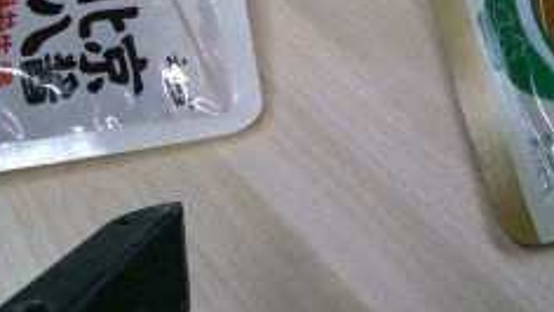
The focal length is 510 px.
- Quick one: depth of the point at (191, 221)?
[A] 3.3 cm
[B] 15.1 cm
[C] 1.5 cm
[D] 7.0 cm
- [B] 15.1 cm
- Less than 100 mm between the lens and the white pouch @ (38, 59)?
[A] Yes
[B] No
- [B] No
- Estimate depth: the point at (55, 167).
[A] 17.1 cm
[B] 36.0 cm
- [A] 17.1 cm
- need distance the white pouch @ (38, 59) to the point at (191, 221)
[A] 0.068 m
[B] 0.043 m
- [A] 0.068 m
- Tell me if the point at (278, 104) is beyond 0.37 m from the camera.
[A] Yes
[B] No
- [B] No
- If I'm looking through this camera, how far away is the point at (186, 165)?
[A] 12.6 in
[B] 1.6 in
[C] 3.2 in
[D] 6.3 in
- [D] 6.3 in
